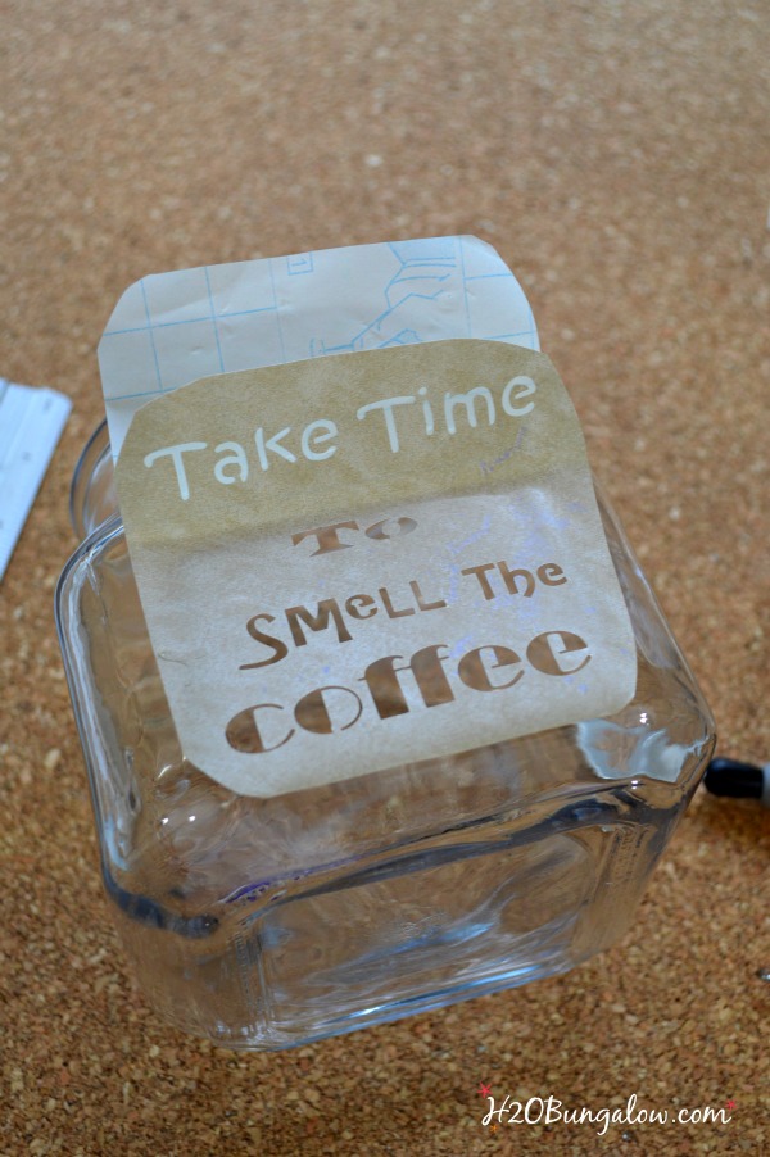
Prompt: teleop here, will the glass canister at <365, 838> fit between the pads at 16 cm open? True or false?
Response: True.

Prompt: Measure the width of the adhesive stencil sticker at <370, 562> from the image. Answer in cm. Leave out the unit.
Response: 9.5

